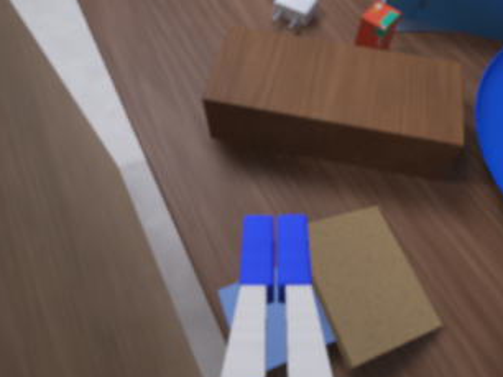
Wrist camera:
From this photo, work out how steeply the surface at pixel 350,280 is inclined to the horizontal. 20 deg
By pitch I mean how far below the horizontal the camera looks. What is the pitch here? 65 deg
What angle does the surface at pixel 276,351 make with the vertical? 90 deg
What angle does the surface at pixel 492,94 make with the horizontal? 25 deg
